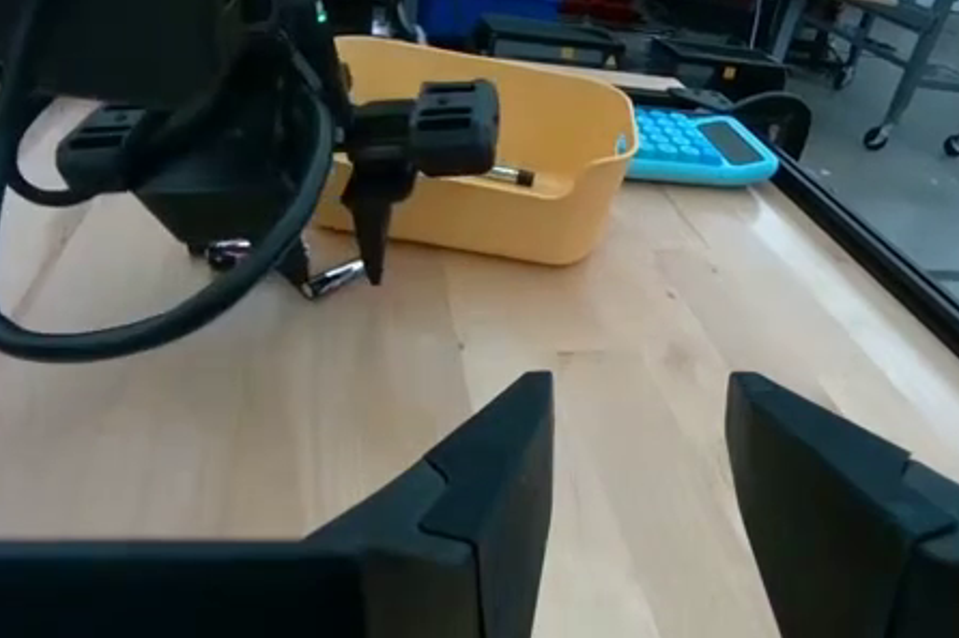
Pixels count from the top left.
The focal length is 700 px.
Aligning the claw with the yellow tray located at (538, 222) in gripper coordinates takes 0.033 m left and 0.055 m down.
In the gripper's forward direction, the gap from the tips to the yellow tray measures 0.283 m.
